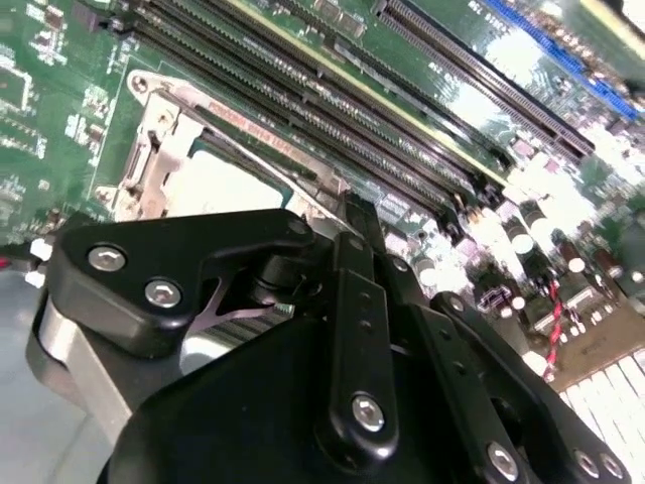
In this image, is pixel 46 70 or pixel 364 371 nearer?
pixel 364 371

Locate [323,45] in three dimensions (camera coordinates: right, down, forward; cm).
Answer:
(0.0, -6.4, 13.1)

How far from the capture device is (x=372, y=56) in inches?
5.22

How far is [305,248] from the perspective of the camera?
11.0cm

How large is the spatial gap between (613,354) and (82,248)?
0.627ft

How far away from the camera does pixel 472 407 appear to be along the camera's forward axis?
73 mm

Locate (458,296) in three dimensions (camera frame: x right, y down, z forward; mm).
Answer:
(43, 18, 124)

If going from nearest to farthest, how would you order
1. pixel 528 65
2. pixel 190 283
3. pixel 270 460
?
pixel 270 460 → pixel 190 283 → pixel 528 65

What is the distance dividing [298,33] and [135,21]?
0.053 metres

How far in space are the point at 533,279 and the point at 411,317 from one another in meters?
0.097

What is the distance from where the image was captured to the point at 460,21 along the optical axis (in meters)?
0.125

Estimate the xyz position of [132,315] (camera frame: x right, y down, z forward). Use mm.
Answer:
(-32, 13, 67)

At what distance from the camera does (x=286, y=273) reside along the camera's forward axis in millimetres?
110

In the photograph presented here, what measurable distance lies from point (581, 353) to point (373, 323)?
5.46 inches

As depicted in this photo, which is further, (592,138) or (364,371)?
(592,138)

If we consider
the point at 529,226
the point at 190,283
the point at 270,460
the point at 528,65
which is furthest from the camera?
the point at 529,226

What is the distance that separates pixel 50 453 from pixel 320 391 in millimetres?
151

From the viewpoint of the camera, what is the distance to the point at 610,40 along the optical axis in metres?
0.070

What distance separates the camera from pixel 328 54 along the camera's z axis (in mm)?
132

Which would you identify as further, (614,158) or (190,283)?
(614,158)

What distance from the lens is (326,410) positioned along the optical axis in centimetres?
6.2

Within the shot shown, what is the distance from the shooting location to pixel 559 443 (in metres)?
0.080

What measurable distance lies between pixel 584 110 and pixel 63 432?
0.236m
